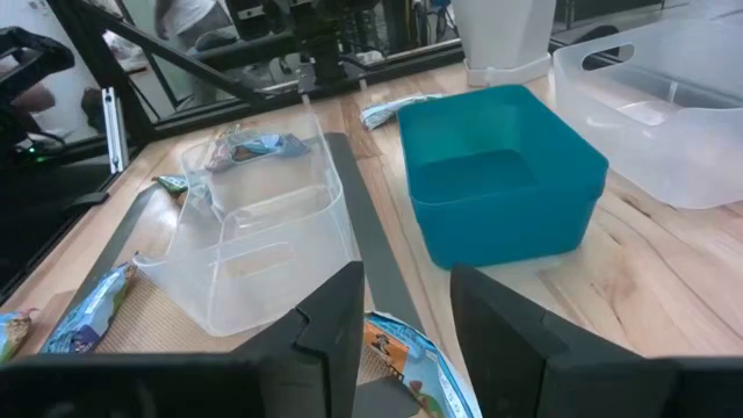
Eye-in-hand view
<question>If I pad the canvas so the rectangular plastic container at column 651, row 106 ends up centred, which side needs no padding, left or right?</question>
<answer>Left</answer>
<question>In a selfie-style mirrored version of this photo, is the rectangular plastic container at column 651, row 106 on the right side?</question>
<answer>No</answer>
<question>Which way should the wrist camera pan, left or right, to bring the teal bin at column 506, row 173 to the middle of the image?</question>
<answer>Right</answer>
